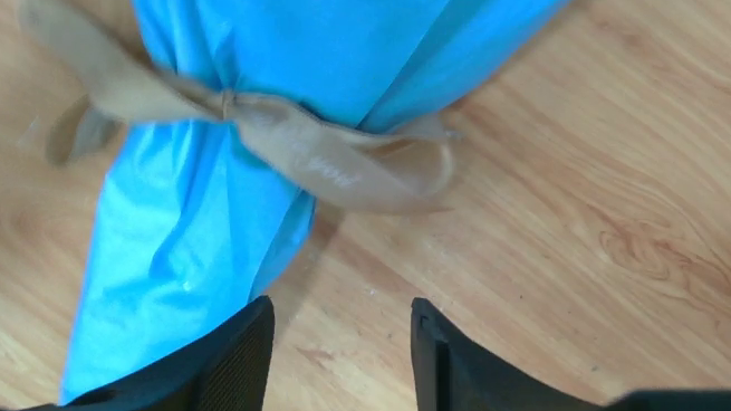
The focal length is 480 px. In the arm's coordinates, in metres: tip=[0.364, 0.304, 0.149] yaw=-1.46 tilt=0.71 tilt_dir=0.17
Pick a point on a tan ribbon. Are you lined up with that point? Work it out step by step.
Tan ribbon: at (367, 171)
Where the gripper would land if lowered vertically: (362, 246)
Offset right in the picture: about 0.006 m
Offset up in the picture: about 0.042 m
Picture right, in the arm's axes = (cos(yaw), sin(yaw)) = (cos(-1.46), sin(-1.46)) = (0.111, -0.994)
Picture up, in the arm's axes = (-sin(yaw), cos(yaw)) = (0.994, 0.111)
Move = offset right * picture right + offset up * picture up = 0.006 * (0.111, -0.994) + 0.042 * (0.994, 0.111) = (0.042, -0.001) m
Goal = tip + move = (0.364, 0.304) + (0.042, -0.001) = (0.406, 0.303) m
Length of the move = sqrt(0.042^2 + (-0.001)^2) = 0.042 m
Lined up (within 0.02 m)? 0.042 >= 0.02, so no
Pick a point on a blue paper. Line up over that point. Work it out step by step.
Blue paper: at (374, 50)
Where the gripper would land if lowered vertically: (362, 246)
Offset right in the picture: about 0.009 m
Offset up in the picture: about 0.084 m
Picture right, in the arm's axes = (cos(yaw), sin(yaw)) = (cos(-1.46), sin(-1.46)) = (0.111, -0.994)
Picture up, in the arm's axes = (-sin(yaw), cos(yaw)) = (0.994, 0.111)
Move = offset right * picture right + offset up * picture up = 0.009 * (0.111, -0.994) + 0.084 * (0.994, 0.111) = (0.084, 0.000) m
Goal = tip + move = (0.364, 0.304) + (0.084, 0.000) = (0.448, 0.304) m
Length of the move = sqrt(0.084^2 + 0.000^2) = 0.084 m
Lined up already (within 0.02 m)? 0.084 >= 0.02, so no
